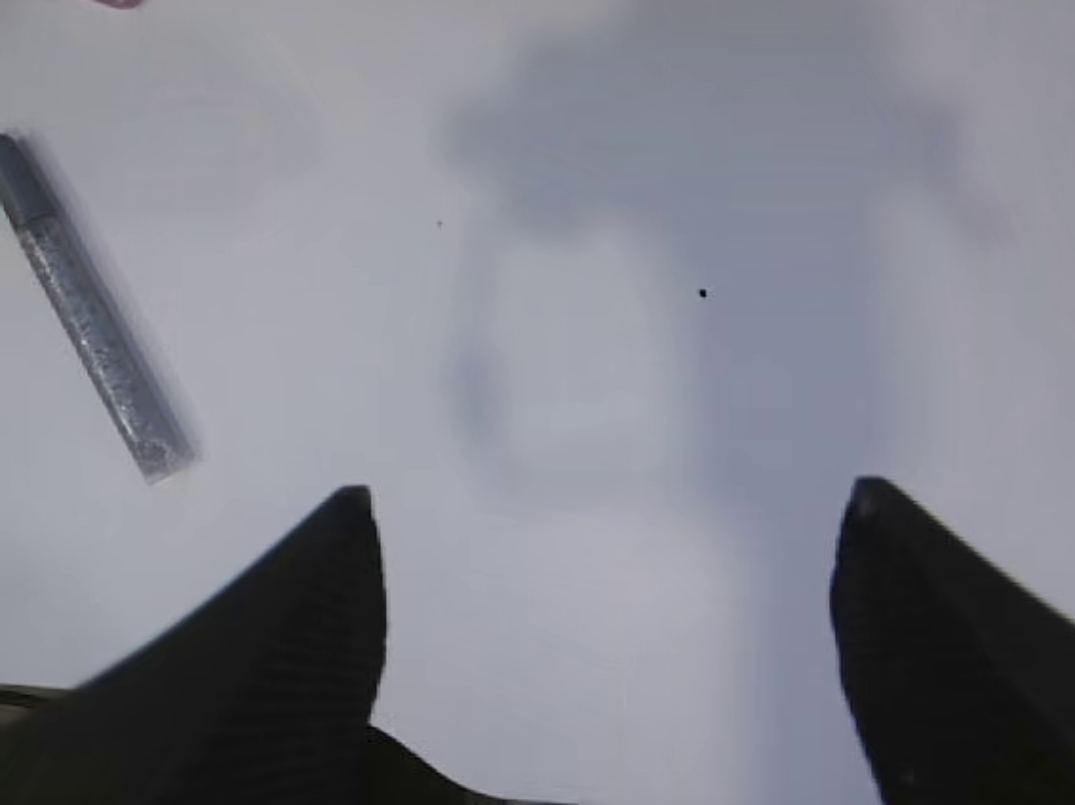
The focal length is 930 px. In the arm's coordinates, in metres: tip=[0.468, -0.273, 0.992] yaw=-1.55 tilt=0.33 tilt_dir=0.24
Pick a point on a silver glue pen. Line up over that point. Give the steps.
Silver glue pen: at (134, 400)
Spot straight below the gripper: (634, 322)
Offset right in the picture ~ -0.171 m
Offset up in the picture ~ -0.025 m
Picture right, in the arm's axes = (cos(yaw), sin(yaw)) = (cos(-1.55), sin(-1.55)) = (0.021, -1.000)
Picture up, in the arm's axes = (-sin(yaw), cos(yaw)) = (1.000, 0.021)
Move = offset right * picture right + offset up * picture up = -0.171 * (0.021, -1.000) + (-0.025) * (1.000, 0.021) = (-0.029, 0.170) m
New position = tip + move = (0.468, -0.273) + (-0.029, 0.170) = (0.439, -0.103) m
Distance to move = sqrt((-0.029)**2 + 0.170**2) = 0.172 m
Lined up to begin with (within 0.02 m)? 0.172 >= 0.02, so no
